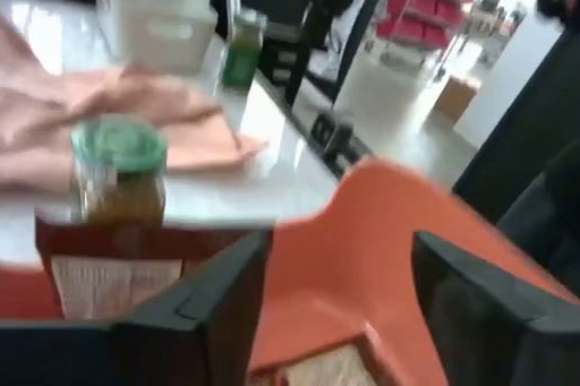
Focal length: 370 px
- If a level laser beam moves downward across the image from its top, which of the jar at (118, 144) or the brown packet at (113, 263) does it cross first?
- The jar.
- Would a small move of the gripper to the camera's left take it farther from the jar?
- No.
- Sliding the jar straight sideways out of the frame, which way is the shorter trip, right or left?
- Left.
